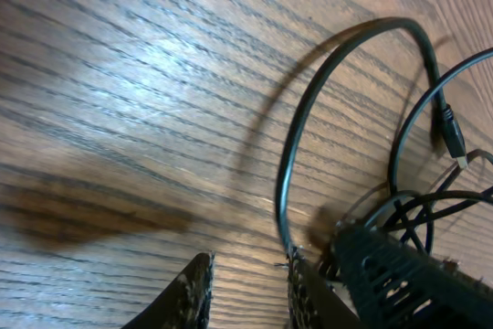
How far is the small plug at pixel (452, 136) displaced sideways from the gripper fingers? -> right by 12.6 cm
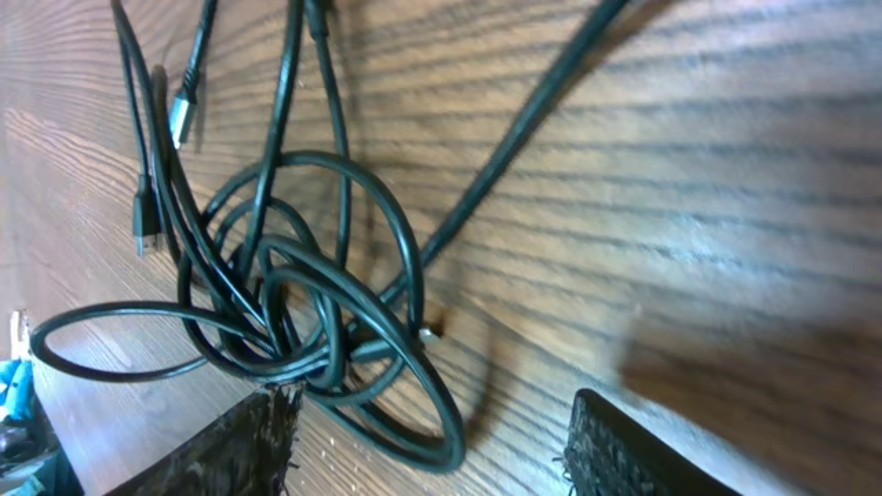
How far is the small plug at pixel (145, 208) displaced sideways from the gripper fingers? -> left by 17.9 cm
